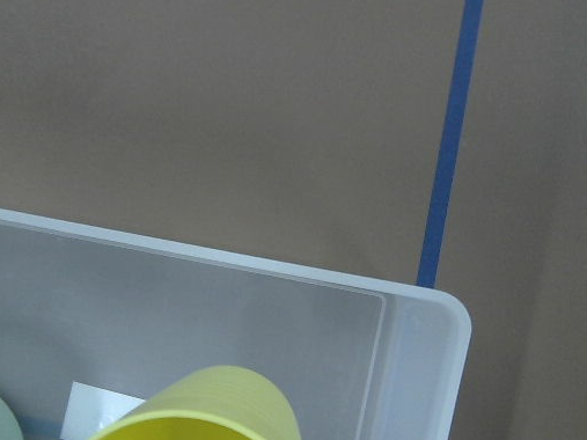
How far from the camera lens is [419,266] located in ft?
0.991

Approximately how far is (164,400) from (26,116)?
8.59 inches

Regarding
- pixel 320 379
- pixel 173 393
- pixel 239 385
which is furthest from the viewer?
pixel 320 379

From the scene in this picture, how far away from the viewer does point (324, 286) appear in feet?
0.992

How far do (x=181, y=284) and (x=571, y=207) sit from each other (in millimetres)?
221

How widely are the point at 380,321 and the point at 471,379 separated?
6.0cm

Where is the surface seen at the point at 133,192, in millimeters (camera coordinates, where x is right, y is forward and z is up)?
(-92, 307, 16)

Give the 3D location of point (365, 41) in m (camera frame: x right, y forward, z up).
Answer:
(0.040, 0.306, 0.100)

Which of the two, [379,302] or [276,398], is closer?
[276,398]

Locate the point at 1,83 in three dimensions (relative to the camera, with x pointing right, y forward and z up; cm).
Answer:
(-17.0, 31.0, 7.9)

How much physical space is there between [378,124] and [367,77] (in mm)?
27

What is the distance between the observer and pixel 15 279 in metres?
0.307

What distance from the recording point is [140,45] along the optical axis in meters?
0.309

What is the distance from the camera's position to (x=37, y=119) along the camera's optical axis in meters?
0.309

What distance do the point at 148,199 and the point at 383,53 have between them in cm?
15.6

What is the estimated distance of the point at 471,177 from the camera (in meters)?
0.303

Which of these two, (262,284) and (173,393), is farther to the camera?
(262,284)

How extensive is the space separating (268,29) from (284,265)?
0.537ft

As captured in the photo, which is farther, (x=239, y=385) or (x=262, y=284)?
(x=262, y=284)

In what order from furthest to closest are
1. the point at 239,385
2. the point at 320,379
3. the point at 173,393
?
1. the point at 320,379
2. the point at 239,385
3. the point at 173,393

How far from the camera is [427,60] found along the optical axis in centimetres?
30.4

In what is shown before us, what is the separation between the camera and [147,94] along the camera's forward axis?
0.308 metres

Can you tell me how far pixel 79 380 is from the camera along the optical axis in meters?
0.305
